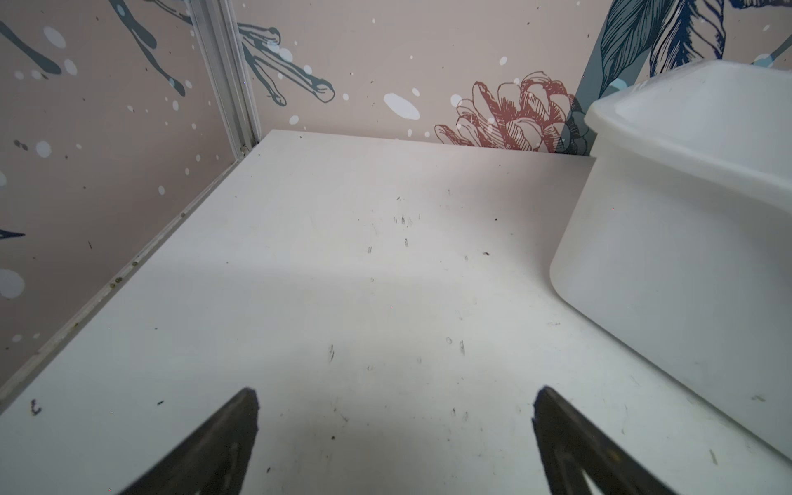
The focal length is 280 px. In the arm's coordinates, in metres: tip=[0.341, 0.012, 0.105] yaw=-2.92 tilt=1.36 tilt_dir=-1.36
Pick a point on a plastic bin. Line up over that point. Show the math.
Plastic bin: pixel (672, 265)
Where the gripper would land: (381, 483)
Gap right in the picture ≈ 0.167 m
Gap up in the picture ≈ 0.077 m
Picture right, in the arm's axes = (cos(yaw), sin(yaw)) = (cos(-2.92), sin(-2.92)) = (-0.976, -0.220)
Picture up, in the arm's axes = (-sin(yaw), cos(yaw)) = (0.220, -0.976)
Move = gap right × picture right + gap up × picture up = 0.167 × (-0.976, -0.220) + 0.077 × (0.220, -0.976) = (-0.146, -0.112) m
New position = tip + move = (0.341, 0.012) + (-0.146, -0.112) = (0.195, -0.100) m
Length of the move = √((-0.146)² + (-0.112)²) = 0.184 m
Lined up before the move (within 0.02 m)? 0.184 ≥ 0.02, so no
